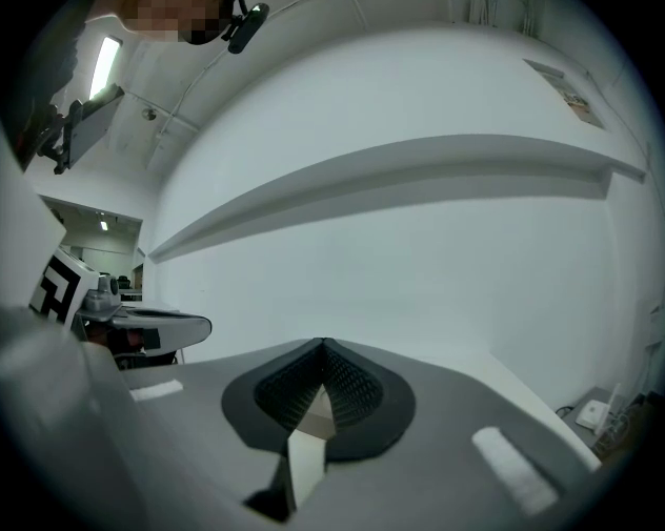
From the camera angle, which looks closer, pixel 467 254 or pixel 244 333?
pixel 467 254

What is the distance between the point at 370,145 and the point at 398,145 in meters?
0.093

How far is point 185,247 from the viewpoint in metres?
1.273

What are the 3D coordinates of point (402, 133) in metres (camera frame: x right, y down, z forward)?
(0.237, -0.440, 0.412)

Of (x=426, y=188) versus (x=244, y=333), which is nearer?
(x=426, y=188)

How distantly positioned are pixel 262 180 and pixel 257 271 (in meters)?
0.463

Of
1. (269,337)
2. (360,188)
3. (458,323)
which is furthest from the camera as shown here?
(269,337)

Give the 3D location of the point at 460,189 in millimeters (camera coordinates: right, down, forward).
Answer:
(484, -281, 473)

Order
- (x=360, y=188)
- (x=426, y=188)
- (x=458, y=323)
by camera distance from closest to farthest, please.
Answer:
(x=458, y=323), (x=426, y=188), (x=360, y=188)

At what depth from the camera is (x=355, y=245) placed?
0.612 meters

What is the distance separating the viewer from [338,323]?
1.994ft

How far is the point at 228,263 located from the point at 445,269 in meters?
1.137

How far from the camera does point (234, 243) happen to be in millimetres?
909

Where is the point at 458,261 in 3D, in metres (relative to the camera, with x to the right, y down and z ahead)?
(0.431, -0.012, 0.466)

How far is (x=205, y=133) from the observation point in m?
1.185

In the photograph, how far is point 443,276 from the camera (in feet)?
1.582

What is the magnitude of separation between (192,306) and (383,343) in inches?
60.77

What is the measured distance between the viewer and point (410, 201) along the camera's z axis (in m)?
0.544

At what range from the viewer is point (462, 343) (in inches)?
16.94

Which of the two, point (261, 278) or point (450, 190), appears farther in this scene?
point (261, 278)

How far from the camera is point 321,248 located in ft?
2.187

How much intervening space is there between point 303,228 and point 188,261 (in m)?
1.337

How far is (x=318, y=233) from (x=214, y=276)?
866mm
